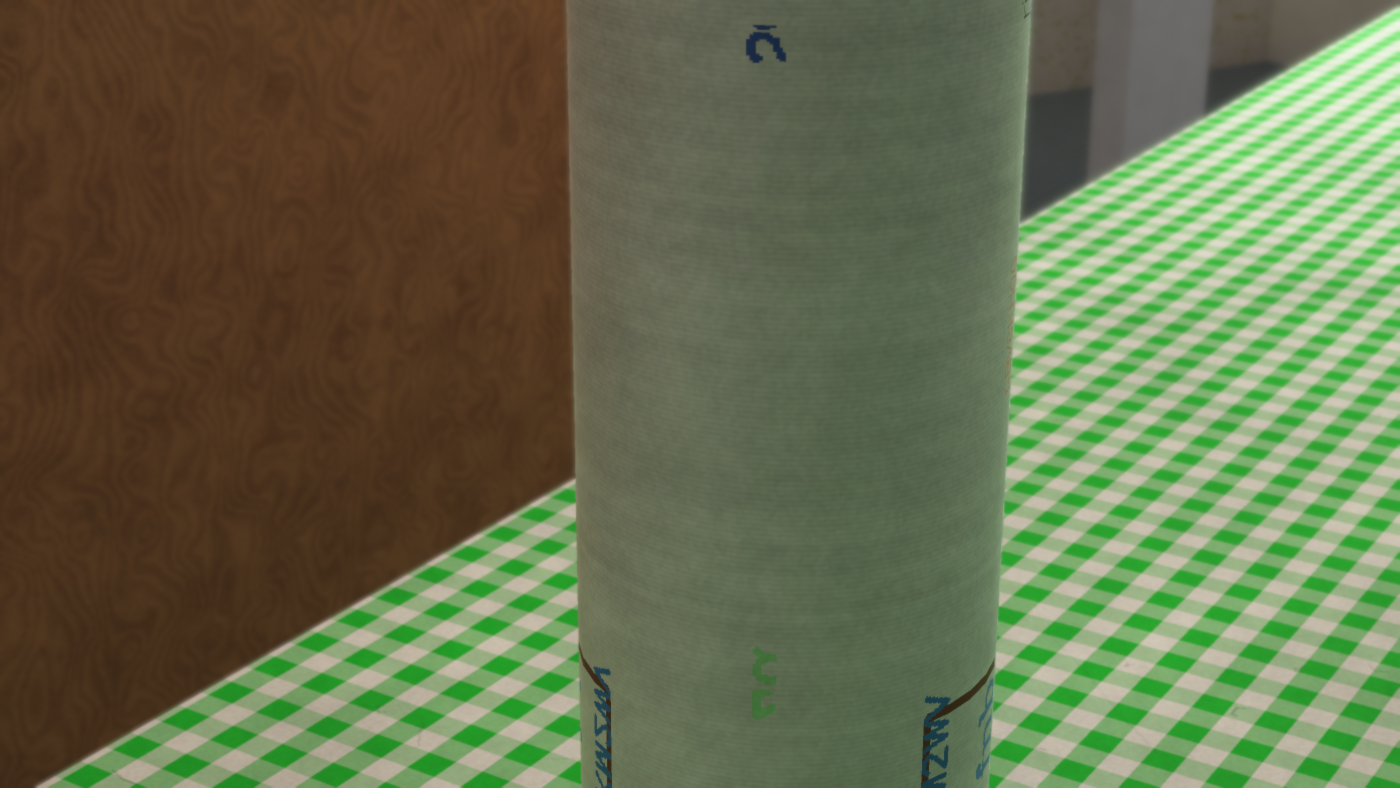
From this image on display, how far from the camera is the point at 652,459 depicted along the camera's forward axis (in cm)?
26.1

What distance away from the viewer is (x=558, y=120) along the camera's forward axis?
30.54 inches

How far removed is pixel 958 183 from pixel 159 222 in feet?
1.370

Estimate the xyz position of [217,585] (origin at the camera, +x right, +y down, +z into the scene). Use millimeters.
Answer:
(-143, 57, 677)

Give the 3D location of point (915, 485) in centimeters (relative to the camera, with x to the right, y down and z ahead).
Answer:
(2.4, 1.0, 26.0)

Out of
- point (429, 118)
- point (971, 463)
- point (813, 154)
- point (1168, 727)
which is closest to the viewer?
point (813, 154)

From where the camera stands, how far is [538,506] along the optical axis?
414 millimetres

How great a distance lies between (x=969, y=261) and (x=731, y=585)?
0.150 feet

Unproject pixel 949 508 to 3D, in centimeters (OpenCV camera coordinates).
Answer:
(2.9, 1.3, 26.4)

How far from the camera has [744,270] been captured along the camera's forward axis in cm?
24.7

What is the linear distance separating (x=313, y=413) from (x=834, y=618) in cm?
45.6

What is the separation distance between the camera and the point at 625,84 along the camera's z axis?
24.7 centimetres

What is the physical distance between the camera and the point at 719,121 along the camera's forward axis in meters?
0.242

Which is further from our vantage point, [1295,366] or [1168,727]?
[1295,366]

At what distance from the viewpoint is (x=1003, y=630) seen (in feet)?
1.211

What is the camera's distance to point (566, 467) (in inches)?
32.39

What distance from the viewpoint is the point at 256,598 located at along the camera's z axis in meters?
0.693

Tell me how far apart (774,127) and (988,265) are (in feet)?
0.107

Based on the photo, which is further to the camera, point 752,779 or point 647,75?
point 752,779

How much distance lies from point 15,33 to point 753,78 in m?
0.381

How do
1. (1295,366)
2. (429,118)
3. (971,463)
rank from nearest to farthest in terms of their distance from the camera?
(971,463)
(1295,366)
(429,118)

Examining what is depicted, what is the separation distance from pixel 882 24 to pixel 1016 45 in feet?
0.070
